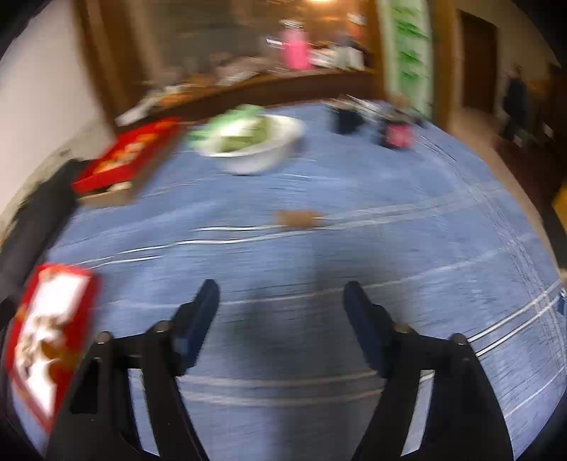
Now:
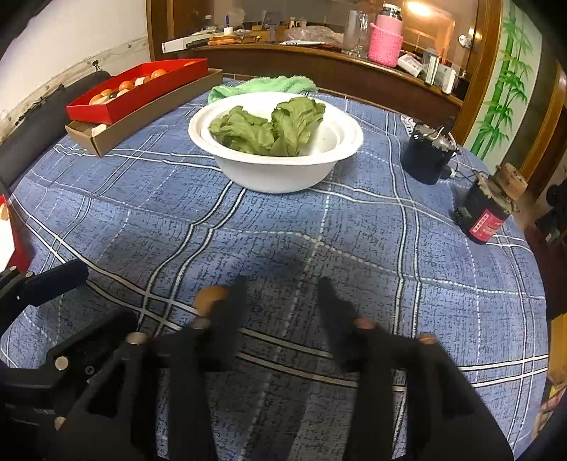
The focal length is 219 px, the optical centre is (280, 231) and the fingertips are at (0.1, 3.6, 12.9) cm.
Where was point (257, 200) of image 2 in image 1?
[257, 178]
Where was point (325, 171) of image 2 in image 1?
[290, 150]
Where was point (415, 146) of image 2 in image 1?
[339, 117]
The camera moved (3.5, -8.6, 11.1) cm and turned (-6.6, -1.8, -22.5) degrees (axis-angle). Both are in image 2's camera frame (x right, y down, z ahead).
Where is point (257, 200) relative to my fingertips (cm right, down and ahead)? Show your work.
Match in image 1: (257, 178)
Lens distortion: small
Without the rotation = (257, 178) rotated by (6.6, 1.8, 22.5) degrees = (291, 147)
Disparity in y = 147 − 200 = -53 px
Pixels from centre = 147 − 231 = -84 px
Depth = (focal length × move down − pixels from centre × move ahead) / disparity = (219 × (-8.6) − (-84) × 11.1) / (-53) = (-1883.4 − (-932.4)) / (-53) = -951 / (-53) = 17.9 cm
Right of the camera = (x − centre x) × depth / focal length = (257 − 280) × 17.9 / 219 = -1.9 cm
Down from the camera = (y − centre y) × depth / focal length = (200 − 231) × 17.9 / 219 = -2.5 cm
From the fingertips = (right, down, depth) − fingertips = (-1.9, -2.5, 17.9) − (0.1, 3.6, 12.9) = (-2.0, -6.1, 5.0) cm
If I closed now, would that point be between the fingertips? no
